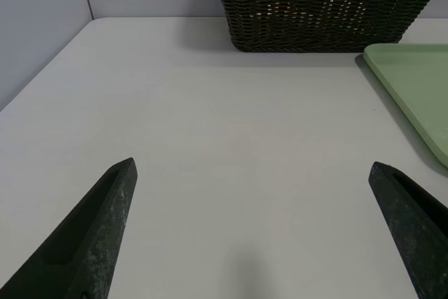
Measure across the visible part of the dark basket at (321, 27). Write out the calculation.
True size: about 24.0 cm
Opposite edges: (228, 26), (408, 26)
Size in pixels = 408 - 228 = 180 px
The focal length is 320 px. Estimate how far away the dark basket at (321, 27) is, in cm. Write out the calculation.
Distance from the camera = focal length * true size / size in pixels = 320 * 24.0 / 180 = 42.7 cm
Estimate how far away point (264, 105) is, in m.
0.341
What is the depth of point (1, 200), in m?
0.243
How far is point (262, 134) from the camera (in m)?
0.301
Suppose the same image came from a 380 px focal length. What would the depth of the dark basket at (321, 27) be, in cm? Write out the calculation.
Distance from the camera = focal length * true size / size in pixels = 380 * 24.0 / 180 = 50.7 cm
